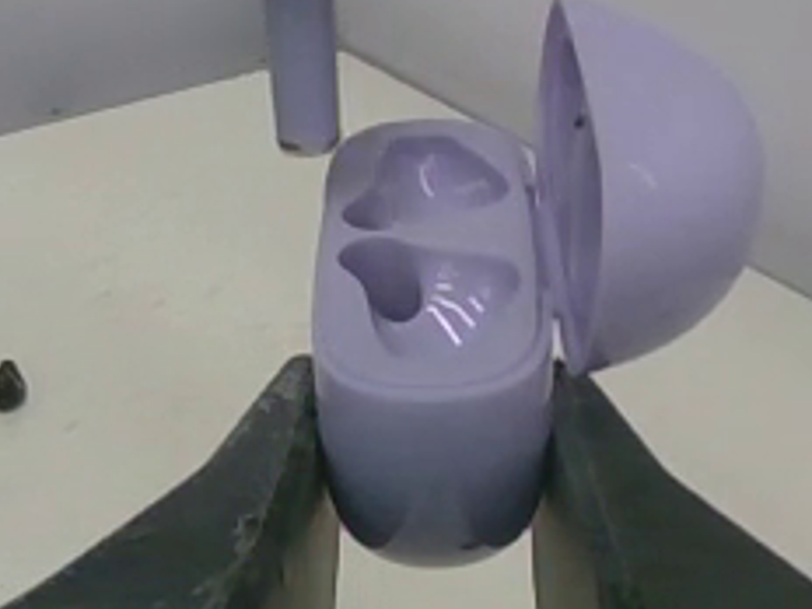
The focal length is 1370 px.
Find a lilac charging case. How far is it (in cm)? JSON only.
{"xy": [467, 257], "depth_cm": 12.4}
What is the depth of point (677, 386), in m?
0.618
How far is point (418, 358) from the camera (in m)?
0.117
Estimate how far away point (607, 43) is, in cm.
12.3
